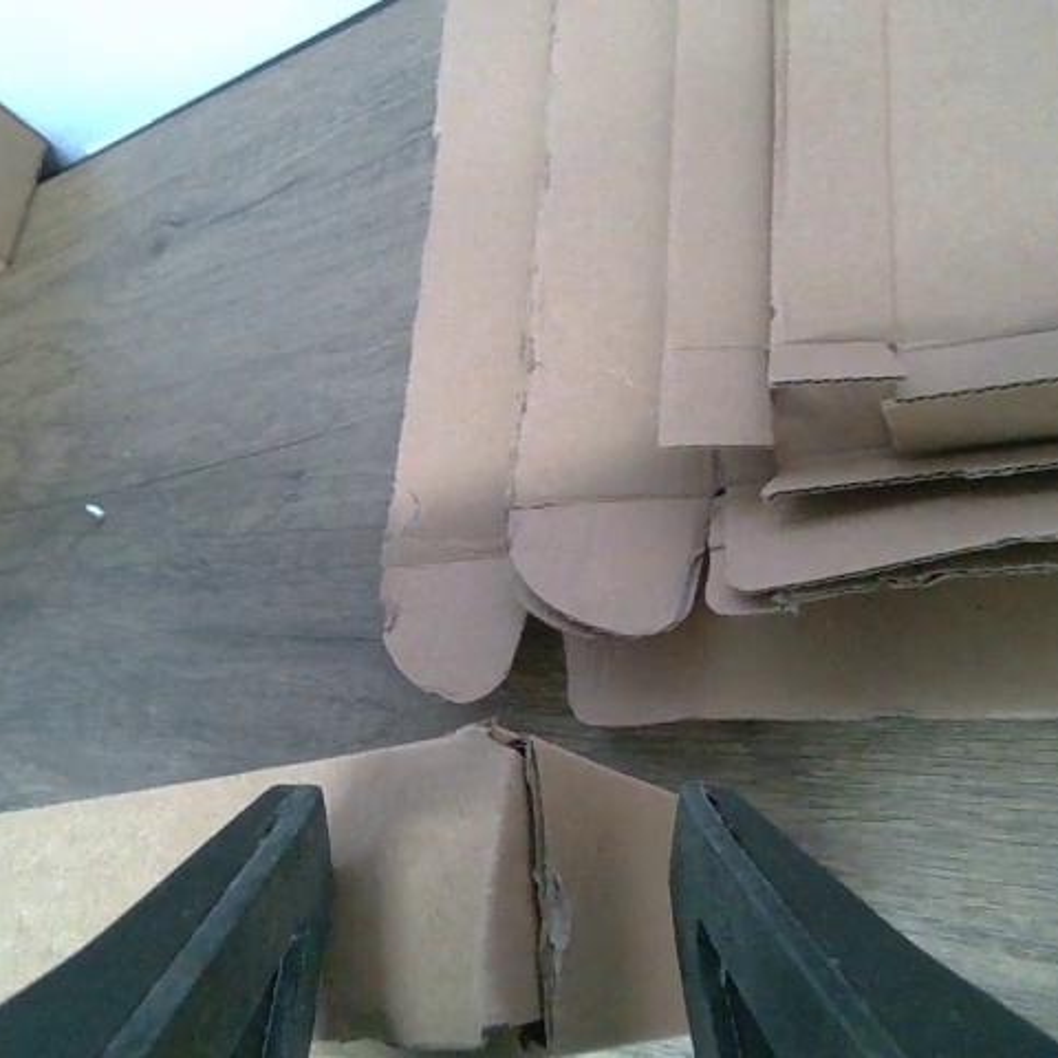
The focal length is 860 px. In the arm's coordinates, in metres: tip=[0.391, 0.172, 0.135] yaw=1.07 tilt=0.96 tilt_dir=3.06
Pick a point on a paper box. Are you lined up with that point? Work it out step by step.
Paper box: pixel (499, 860)
Spot straight below the gripper: (501, 839)
Error right in the image ≈ 0.001 m
Error up in the image ≈ -0.003 m
Image right, in the arm's axes = (cos(yaw), sin(yaw)) = (cos(1.07), sin(1.07)) = (0.480, 0.877)
Image up, in the arm's axes = (-sin(yaw), cos(yaw)) = (-0.877, 0.480)
Move = error right * image right + error up * image up = 0.001 * (0.480, 0.877) + (-0.003) * (-0.877, 0.480) = (0.003, -0.001) m
Goal = tip + move = (0.391, 0.172) + (0.003, -0.001) = (0.394, 0.171) m
Distance to move = sqrt(0.003^2 + (-0.001)^2) = 0.003 m
Lined up (within 0.02 m)? 0.003 < 0.02, so yes
